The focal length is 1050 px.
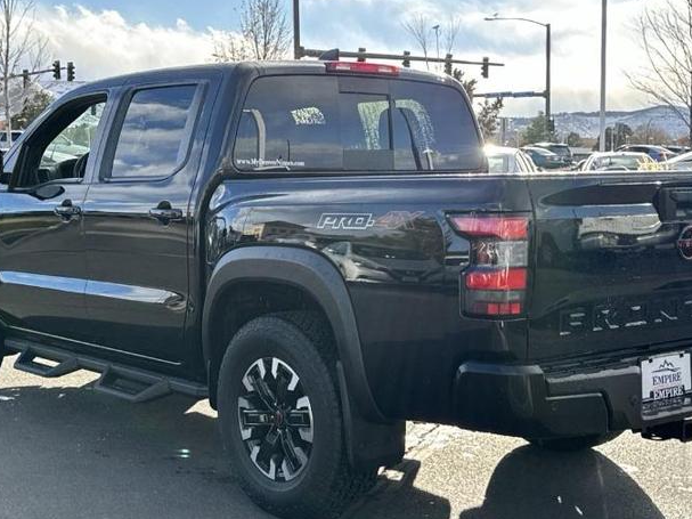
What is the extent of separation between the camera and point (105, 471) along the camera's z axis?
517 cm

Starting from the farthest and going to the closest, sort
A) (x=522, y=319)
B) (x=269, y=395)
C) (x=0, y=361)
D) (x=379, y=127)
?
(x=0, y=361) > (x=379, y=127) > (x=269, y=395) > (x=522, y=319)

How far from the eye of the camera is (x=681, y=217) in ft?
13.1

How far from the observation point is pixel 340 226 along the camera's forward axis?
4.05 m

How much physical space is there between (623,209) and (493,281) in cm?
62

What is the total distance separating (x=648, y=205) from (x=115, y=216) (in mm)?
2609

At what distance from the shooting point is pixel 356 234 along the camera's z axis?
13.1 feet

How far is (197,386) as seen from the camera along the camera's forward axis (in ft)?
16.4

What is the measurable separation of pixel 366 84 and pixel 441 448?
194cm

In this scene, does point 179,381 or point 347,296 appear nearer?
point 347,296

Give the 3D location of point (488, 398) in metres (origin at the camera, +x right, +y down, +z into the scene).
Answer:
(0.49, 0.48, 3.62)

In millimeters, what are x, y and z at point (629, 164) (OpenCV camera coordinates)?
(5786, -1926, 21478)

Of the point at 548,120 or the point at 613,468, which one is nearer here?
the point at 613,468

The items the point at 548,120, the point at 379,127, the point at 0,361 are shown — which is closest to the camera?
the point at 379,127

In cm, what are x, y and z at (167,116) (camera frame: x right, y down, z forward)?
(-87, -69, 516)

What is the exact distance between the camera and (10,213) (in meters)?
6.05

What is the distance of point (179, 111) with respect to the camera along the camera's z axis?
5.09 meters

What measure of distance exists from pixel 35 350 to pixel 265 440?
2198mm

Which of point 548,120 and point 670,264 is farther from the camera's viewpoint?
point 548,120

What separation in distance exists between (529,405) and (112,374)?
2649mm

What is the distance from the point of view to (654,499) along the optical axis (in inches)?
185

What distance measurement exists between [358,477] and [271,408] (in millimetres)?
482

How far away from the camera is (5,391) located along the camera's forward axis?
6.95 meters
